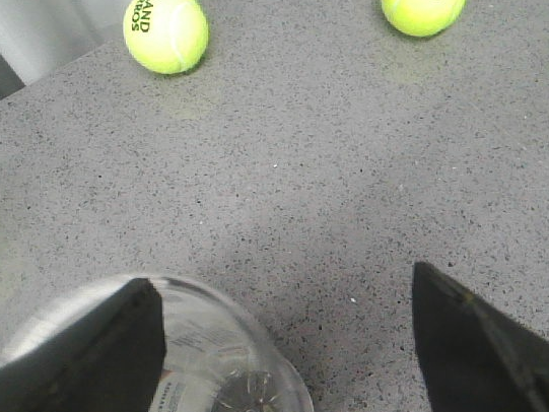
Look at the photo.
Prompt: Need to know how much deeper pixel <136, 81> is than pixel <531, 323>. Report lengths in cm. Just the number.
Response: 11.2

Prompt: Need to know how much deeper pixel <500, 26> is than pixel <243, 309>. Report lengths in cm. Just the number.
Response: 8.6

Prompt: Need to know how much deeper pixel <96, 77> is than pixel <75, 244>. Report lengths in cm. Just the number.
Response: 6.5

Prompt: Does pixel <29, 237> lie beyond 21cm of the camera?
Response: yes

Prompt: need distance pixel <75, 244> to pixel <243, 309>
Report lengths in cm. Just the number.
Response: 13.6

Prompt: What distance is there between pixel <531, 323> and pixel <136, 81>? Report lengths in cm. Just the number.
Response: 35.6

